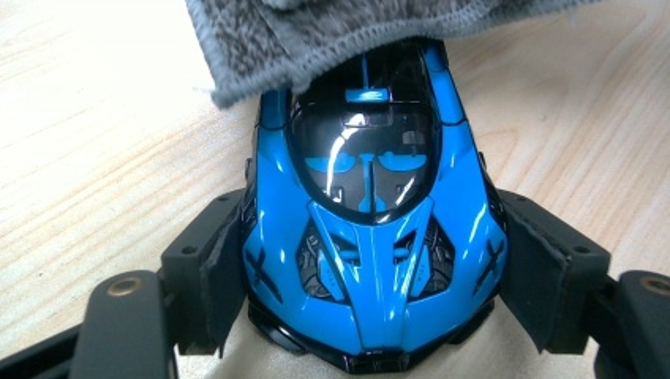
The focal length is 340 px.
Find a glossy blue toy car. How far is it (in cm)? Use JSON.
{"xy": [375, 237], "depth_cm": 7.6}
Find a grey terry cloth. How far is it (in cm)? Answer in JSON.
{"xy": [272, 41], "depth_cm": 8.4}
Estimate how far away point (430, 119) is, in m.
0.09
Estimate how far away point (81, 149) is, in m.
0.13
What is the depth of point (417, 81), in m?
0.09
